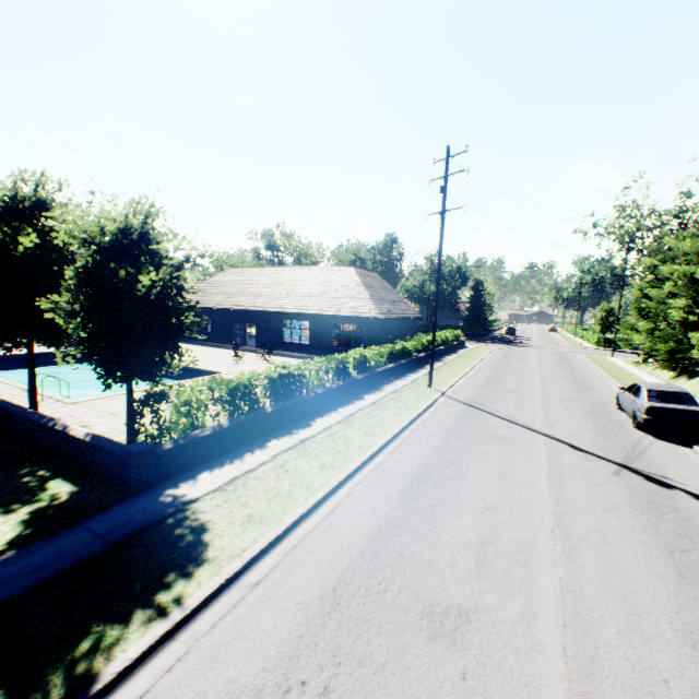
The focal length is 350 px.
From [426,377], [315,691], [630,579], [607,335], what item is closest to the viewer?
[315,691]

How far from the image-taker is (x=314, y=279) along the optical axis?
32.6 meters

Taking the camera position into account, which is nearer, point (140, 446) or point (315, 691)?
point (315, 691)

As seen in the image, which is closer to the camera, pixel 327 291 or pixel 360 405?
pixel 360 405

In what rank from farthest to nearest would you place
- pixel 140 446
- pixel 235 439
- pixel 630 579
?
pixel 235 439 > pixel 140 446 > pixel 630 579

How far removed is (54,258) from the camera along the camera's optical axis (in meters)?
11.1

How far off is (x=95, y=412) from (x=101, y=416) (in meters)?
0.65

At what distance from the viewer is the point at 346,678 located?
3.95 m

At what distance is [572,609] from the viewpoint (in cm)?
501

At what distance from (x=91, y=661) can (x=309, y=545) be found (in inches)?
122

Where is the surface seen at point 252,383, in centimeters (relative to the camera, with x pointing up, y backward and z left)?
(-110, -1113, 308)

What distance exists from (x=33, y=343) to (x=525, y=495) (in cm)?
1484

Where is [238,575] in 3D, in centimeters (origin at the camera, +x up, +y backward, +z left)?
(-346, -536, 170)

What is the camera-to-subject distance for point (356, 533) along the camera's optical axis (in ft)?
21.3

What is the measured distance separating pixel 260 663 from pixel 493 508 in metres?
5.38

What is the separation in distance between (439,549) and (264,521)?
321 centimetres

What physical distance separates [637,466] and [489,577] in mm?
7485

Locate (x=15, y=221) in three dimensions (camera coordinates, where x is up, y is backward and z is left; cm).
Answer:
(401, -1091, 1042)

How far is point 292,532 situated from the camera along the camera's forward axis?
21.2ft

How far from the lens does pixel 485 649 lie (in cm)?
436

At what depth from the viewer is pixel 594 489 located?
8547 mm

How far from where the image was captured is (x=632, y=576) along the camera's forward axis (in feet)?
18.8

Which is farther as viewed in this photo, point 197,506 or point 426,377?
point 426,377
